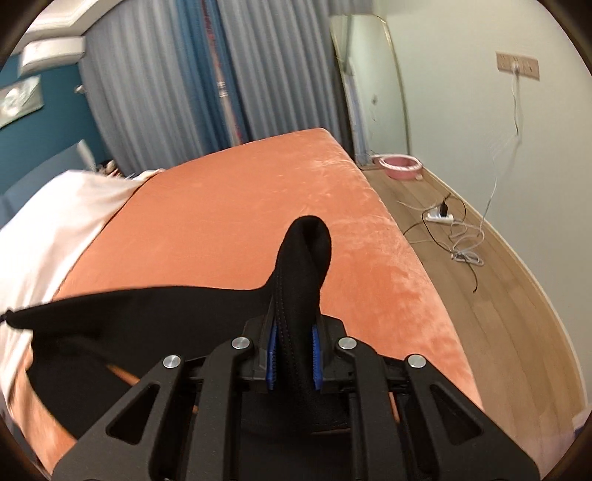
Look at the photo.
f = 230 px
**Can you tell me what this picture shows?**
A gripper holds up part of a black garment over a bed with an orange cover, in a bedroom with curtains, a mirror and cables on the wooden floor.

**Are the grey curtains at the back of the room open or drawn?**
Mostly drawn.

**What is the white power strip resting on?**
The white power strip is resting on the wooden floor.

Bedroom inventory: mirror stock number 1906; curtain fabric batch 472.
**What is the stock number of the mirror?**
The mirror's stock number is 1906.

**How far away does the surface at x=190, y=86 sit from the point where this was shot?**
4.6 feet

**Do you think the surface at x=286, y=141 or the curtains seen at x=166, y=92 is closer to the camera?**
The surface at x=286, y=141

